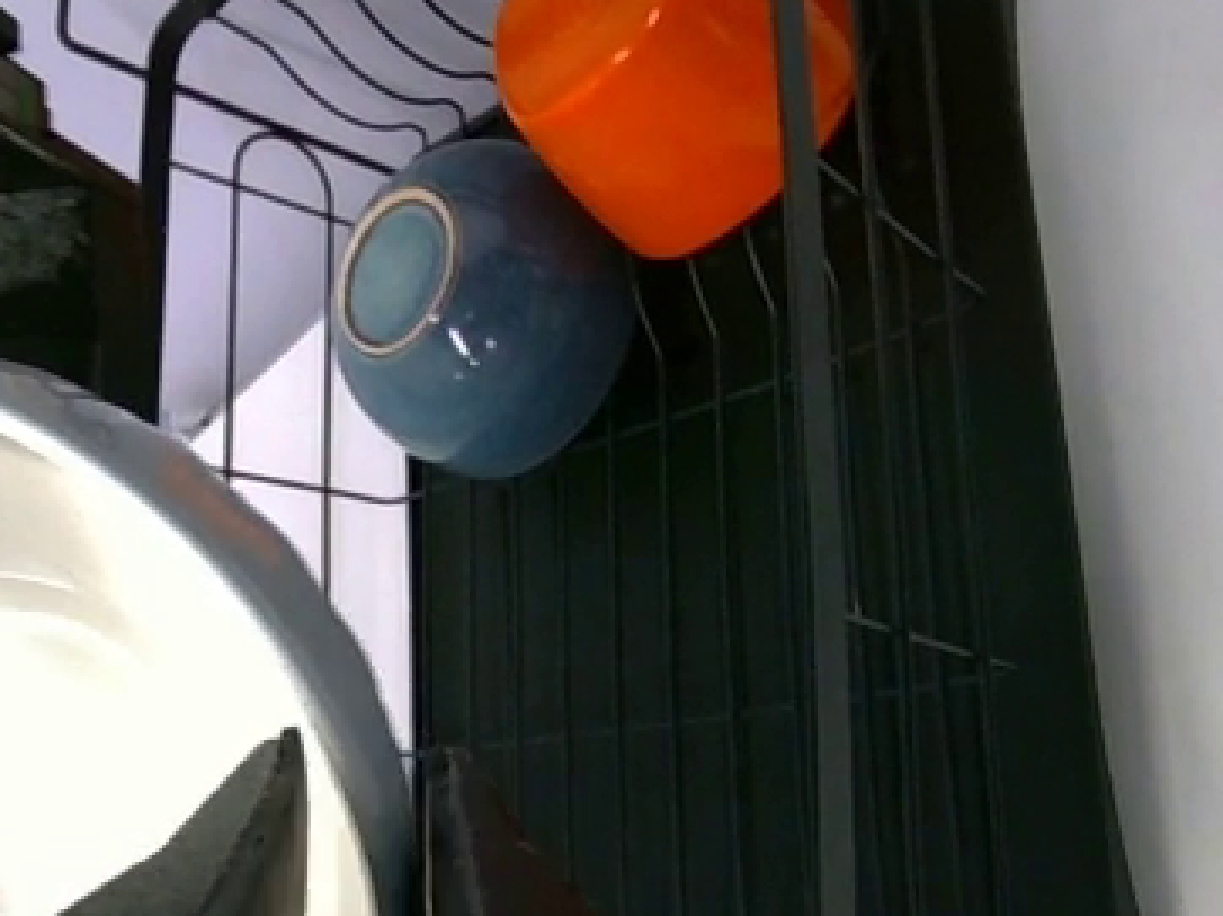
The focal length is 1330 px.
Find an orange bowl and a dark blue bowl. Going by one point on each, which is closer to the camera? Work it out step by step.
Orange bowl: pixel (633, 38), depth ~ 41.0 cm
Dark blue bowl: pixel (481, 305), depth ~ 49.7 cm
Comparison: 41.0 < 49.7
Closer to the camera: orange bowl
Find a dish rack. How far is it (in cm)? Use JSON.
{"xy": [758, 660], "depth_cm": 48.0}
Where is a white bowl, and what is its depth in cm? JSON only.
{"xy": [8, 627], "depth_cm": 16.9}
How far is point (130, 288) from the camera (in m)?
0.193
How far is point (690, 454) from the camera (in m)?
0.510
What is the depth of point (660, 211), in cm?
45.8
